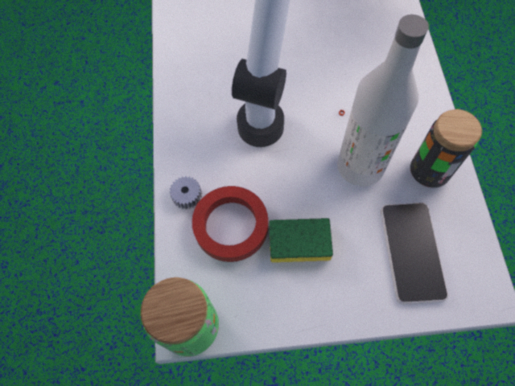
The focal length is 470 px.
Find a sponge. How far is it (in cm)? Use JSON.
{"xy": [300, 240], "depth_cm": 67.1}
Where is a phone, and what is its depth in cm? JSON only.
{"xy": [414, 254], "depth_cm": 67.7}
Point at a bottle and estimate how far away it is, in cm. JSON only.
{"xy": [382, 108], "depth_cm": 55.5}
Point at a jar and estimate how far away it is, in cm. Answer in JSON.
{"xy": [179, 317], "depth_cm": 53.6}
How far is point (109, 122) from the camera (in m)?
1.887
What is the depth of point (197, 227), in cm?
68.5
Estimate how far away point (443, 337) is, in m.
1.514
